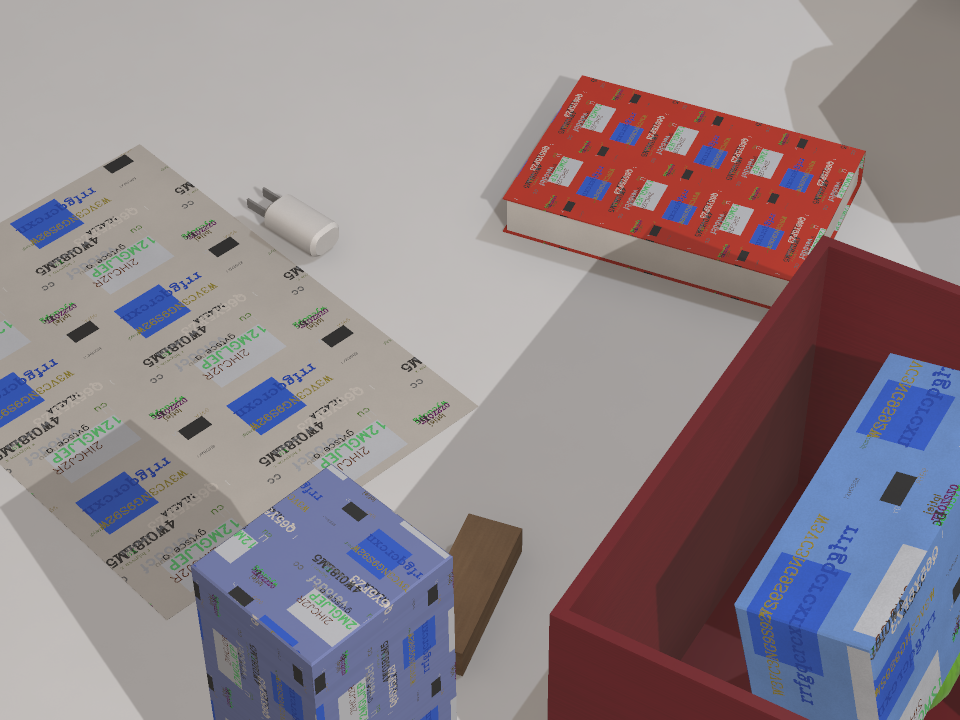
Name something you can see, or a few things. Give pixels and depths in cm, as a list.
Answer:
- block [480,578]: 116.3 cm
- plug [297,223]: 134.5 cm

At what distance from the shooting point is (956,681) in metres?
1.14

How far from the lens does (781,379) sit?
1.12 metres

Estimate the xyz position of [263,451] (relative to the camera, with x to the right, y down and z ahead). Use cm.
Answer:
(-11.4, 4.8, 124.7)

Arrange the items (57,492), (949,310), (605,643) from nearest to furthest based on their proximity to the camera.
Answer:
(605,643) → (949,310) → (57,492)

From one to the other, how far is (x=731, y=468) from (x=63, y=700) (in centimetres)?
33.7

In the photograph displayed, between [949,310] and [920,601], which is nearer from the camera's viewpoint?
[920,601]

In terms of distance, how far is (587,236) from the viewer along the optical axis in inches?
52.79

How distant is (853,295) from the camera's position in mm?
1117

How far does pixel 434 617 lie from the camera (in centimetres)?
94.7

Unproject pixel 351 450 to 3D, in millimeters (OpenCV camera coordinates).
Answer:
(-67, 48, 1247)

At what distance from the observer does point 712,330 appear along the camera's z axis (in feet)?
4.29

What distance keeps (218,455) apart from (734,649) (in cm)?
29.1

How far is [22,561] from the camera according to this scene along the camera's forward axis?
1196mm

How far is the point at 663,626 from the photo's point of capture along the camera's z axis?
1.09 metres

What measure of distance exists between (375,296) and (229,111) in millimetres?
187

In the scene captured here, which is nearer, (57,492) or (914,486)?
(914,486)

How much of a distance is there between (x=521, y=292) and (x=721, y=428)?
0.961 feet
